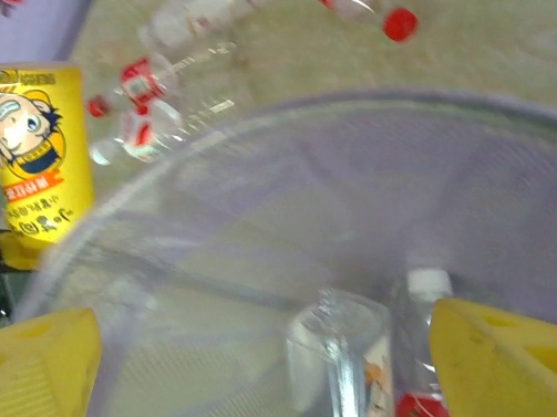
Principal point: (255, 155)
Along the camera's axes (x right, y down, z forward), how many cm is the yellow bottle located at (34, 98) from the gripper's fingertips in x, in y, and in z? Make each value positive if it lies on that axis's positive side of the fingertips.

(-15.0, -7.4, 19.4)

